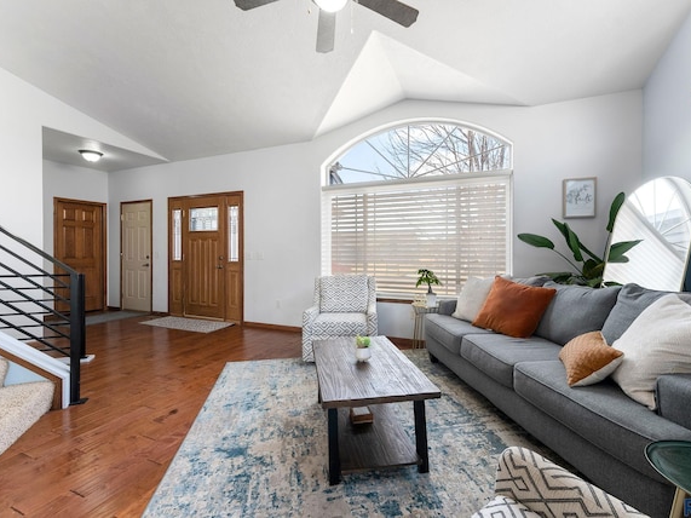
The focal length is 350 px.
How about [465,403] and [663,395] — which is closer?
[663,395]

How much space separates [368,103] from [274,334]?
3.14 meters

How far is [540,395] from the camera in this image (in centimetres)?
177

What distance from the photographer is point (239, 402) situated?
101 inches

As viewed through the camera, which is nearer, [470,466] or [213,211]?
[470,466]

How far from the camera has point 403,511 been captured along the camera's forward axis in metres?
1.48

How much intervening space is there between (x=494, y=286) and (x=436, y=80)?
6.95 feet

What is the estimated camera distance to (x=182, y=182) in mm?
5713

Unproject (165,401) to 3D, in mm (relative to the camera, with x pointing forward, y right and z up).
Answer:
(2624, -1337, -1054)

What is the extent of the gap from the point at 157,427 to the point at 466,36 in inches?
143

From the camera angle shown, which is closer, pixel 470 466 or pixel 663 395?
pixel 663 395

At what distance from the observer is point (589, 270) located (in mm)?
3119

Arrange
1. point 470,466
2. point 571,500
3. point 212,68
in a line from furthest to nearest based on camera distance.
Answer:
point 212,68 → point 470,466 → point 571,500

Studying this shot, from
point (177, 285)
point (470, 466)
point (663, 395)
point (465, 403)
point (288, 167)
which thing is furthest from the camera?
point (177, 285)

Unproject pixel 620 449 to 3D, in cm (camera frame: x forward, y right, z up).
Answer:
(134, 106, -74)

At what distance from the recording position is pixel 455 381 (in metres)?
2.92

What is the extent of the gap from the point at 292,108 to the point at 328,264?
198 centimetres

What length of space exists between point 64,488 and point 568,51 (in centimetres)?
434

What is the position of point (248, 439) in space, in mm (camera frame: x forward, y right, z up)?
(2064, -567, -1059)

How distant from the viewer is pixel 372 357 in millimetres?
2216

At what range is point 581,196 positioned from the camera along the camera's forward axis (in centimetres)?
341

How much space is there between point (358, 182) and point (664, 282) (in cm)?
317

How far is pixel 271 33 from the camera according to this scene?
3.05 metres
